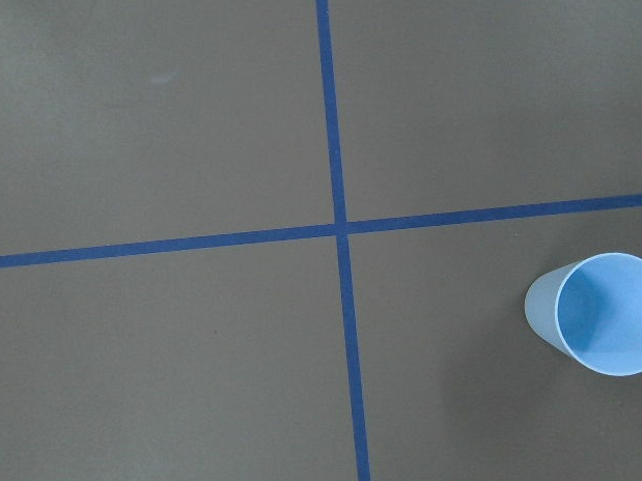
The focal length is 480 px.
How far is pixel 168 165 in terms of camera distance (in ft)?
1.331

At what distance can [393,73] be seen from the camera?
40.4cm

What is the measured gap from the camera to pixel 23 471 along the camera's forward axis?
1.312 ft

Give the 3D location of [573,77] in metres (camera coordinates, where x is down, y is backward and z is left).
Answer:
(-0.135, -0.397, -0.208)

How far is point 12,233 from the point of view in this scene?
40.8 cm

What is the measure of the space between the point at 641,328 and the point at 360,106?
269 millimetres

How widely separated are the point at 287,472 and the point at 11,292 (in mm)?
276

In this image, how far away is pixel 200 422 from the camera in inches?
15.59

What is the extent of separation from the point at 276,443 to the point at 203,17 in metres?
0.363

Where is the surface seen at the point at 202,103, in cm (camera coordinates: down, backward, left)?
(-11.6, -40.7, 10.0)

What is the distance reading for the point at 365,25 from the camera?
16.02 inches

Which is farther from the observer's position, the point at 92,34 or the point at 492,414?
the point at 92,34

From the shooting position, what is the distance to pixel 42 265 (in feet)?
1.333

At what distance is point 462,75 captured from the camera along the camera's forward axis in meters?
0.401

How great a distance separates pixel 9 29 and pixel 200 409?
1.210 feet

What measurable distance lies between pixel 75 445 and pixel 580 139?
0.489 meters

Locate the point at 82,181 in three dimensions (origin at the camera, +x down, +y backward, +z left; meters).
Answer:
(-0.050, -0.408, 0.202)

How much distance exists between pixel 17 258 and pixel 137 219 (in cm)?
10.8

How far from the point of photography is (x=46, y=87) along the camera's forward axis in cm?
41.3
